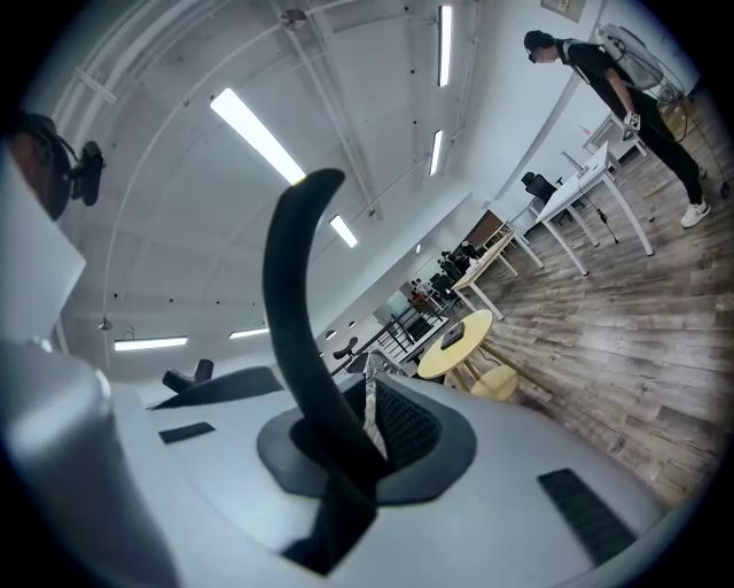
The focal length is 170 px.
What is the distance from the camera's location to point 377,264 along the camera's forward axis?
512.6 centimetres

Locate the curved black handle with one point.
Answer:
(295, 309)

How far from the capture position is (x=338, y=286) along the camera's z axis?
5307 mm

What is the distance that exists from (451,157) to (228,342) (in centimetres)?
904.7

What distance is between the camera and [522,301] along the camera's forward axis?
203.8 cm

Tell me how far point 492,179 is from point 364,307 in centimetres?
581.4

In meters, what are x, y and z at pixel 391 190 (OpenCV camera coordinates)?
(0.692, -2.726, 4.337)

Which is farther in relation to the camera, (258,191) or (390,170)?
(390,170)

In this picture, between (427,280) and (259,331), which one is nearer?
(259,331)

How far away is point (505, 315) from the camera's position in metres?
2.194

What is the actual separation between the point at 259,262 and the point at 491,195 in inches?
263.19

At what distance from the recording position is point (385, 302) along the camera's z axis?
6161 millimetres

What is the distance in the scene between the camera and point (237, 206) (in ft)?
7.524

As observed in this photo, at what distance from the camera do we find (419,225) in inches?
195.00

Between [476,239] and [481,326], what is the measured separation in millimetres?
6694

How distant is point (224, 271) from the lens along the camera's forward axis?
9.911 ft

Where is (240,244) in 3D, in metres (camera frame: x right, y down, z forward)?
(-2.445, -0.882, 2.868)

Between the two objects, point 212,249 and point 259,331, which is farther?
point 259,331
